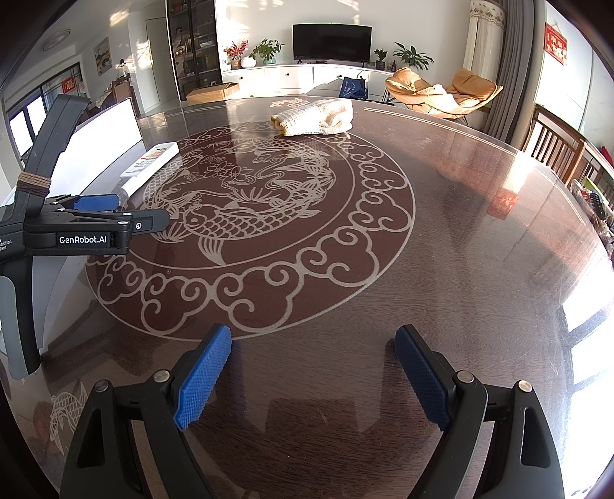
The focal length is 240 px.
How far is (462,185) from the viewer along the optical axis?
0.212 m

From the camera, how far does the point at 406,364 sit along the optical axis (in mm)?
95

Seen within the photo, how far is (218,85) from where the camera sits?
213.0 cm

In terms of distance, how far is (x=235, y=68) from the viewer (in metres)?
2.108

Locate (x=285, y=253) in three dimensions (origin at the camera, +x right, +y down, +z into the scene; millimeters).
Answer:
(-17, -6, 153)

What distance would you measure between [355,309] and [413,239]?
7.4 centimetres

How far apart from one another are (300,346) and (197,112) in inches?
20.99

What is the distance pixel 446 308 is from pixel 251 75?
3.140 m

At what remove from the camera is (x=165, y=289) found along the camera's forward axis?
13.6 centimetres

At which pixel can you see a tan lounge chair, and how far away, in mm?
(441,94), 1073 mm

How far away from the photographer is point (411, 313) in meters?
0.127

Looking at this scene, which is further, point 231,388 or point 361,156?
point 361,156

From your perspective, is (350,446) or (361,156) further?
(361,156)

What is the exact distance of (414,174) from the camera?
21.8cm

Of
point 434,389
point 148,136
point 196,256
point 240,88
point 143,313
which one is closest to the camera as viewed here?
point 434,389

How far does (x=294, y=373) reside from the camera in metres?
0.108

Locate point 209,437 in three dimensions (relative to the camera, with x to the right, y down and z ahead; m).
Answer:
(-0.050, 0.085, 0.085)

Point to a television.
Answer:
(331, 42)

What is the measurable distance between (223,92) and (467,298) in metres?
2.943
